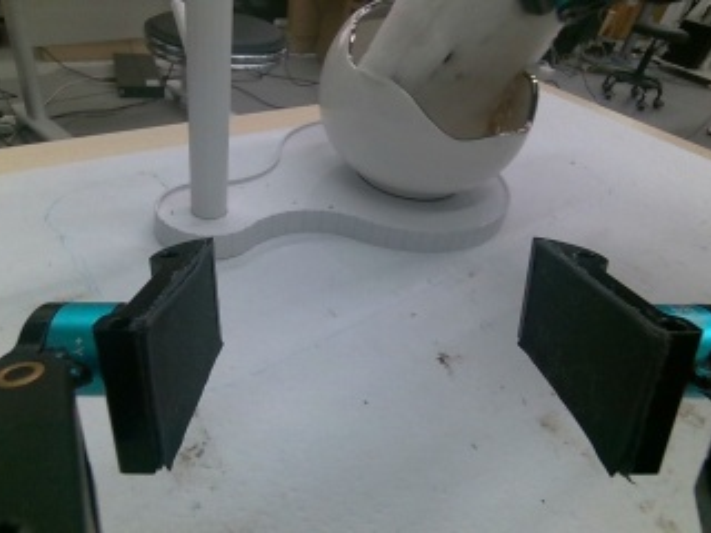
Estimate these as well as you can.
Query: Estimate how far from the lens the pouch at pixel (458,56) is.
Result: The pouch at pixel (458,56) appears at a camera distance of 10.8 in.
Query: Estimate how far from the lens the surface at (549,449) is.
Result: The surface at (549,449) appears at a camera distance of 7.9 in.
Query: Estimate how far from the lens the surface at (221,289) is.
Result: The surface at (221,289) appears at a camera distance of 9.4 in.
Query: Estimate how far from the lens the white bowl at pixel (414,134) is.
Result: The white bowl at pixel (414,134) appears at a camera distance of 10.4 in.
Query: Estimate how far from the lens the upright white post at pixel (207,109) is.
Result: The upright white post at pixel (207,109) appears at a camera distance of 8.8 in.
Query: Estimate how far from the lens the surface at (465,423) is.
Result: The surface at (465,423) appears at a camera distance of 8.0 in.
